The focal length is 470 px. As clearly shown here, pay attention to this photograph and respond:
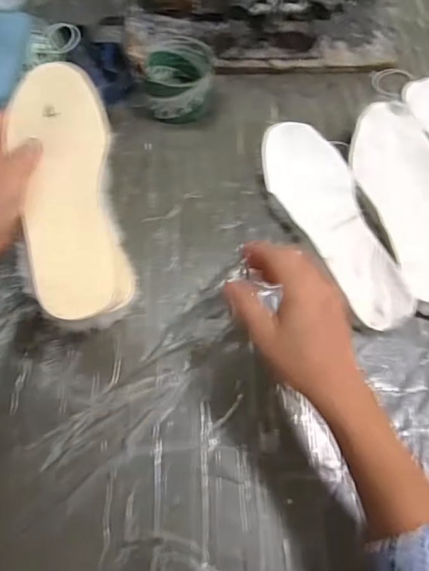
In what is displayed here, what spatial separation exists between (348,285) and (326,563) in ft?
0.765

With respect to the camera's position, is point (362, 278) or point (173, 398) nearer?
point (173, 398)

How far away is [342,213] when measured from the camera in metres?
0.508

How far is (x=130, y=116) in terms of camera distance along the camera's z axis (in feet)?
1.802

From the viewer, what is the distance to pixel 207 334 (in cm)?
45.5

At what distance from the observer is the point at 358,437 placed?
0.329 meters

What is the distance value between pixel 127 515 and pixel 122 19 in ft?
1.930

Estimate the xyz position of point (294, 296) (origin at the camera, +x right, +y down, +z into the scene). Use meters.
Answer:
(0.057, 0.007, 0.347)

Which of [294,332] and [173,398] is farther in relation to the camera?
[173,398]

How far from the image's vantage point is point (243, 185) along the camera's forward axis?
20.76 inches

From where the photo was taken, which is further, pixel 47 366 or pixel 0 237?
pixel 47 366

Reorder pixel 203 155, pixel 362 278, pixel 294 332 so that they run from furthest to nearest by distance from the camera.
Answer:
1. pixel 203 155
2. pixel 362 278
3. pixel 294 332

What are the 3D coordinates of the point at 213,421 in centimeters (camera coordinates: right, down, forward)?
(-0.2, 11.8, 42.7)

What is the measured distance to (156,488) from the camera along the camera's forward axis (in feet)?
1.326

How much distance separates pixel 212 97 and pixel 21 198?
29.7 cm

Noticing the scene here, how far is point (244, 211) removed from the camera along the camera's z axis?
1.692 feet

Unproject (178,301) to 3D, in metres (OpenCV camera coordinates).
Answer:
(-0.036, 0.015, 0.470)

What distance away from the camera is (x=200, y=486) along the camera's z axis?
40.8cm

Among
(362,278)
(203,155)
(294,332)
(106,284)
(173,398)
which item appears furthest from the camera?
(203,155)

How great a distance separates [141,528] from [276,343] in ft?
0.619

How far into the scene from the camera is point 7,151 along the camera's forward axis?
387 millimetres

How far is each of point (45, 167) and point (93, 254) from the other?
93mm

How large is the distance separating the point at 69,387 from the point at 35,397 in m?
0.031
